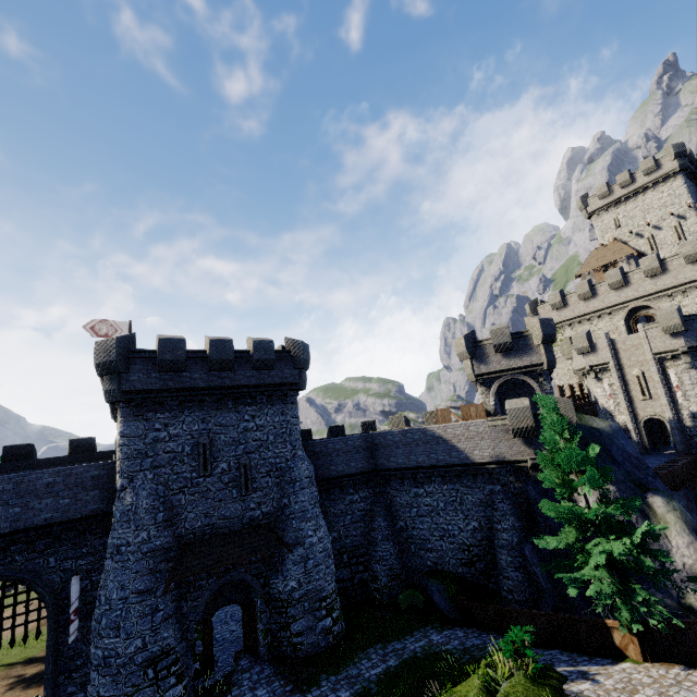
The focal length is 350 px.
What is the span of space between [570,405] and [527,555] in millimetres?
9163

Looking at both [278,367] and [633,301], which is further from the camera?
[633,301]

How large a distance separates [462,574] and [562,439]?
11.8 meters

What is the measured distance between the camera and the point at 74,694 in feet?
54.4

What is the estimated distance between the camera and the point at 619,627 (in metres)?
12.7

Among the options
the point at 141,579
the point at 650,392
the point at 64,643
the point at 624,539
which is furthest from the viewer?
the point at 650,392

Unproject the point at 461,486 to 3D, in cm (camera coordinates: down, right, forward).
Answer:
(903, 739, 2284)

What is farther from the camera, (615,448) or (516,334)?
(516,334)

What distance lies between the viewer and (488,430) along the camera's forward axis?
869 inches

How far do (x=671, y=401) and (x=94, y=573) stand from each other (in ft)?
139

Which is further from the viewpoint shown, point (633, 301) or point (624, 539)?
point (633, 301)

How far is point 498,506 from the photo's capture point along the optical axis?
21.3 m

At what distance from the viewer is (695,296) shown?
102 feet

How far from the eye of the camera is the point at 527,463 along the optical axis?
68.7 ft

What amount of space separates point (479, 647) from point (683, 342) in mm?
28461

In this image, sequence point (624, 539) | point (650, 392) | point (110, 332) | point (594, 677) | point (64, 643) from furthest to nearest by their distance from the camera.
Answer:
point (650, 392)
point (110, 332)
point (64, 643)
point (624, 539)
point (594, 677)

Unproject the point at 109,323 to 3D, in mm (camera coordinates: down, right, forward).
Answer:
(-1825, -17802, 25953)

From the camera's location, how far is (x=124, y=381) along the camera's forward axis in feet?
57.9

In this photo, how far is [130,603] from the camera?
15.3 meters

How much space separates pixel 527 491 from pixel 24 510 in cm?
2673

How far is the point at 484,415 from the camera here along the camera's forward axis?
25875 millimetres

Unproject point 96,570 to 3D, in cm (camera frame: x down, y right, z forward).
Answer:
(1152, -1310, 1811)

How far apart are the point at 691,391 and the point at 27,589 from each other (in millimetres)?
47119
